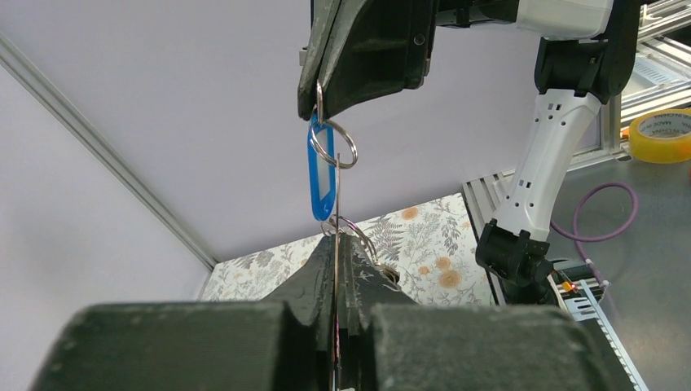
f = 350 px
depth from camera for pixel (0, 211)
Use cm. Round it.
roughly 60 cm
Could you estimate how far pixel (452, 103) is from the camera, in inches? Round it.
roughly 28 in
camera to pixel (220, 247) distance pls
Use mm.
roughly 991 mm
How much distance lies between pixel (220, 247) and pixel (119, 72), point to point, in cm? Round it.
roughly 50 cm
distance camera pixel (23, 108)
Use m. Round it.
roughly 0.68 m
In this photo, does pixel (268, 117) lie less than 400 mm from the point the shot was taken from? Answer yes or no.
no
